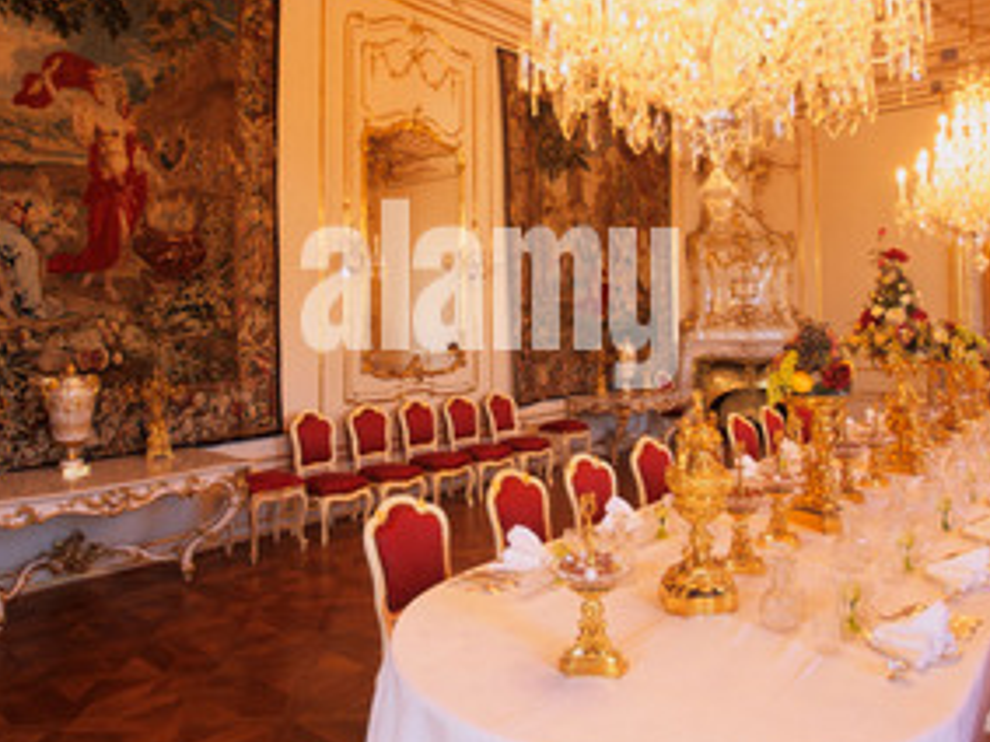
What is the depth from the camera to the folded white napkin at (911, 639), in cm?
169.1
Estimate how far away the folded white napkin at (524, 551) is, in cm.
235.2
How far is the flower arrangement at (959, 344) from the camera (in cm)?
414.8
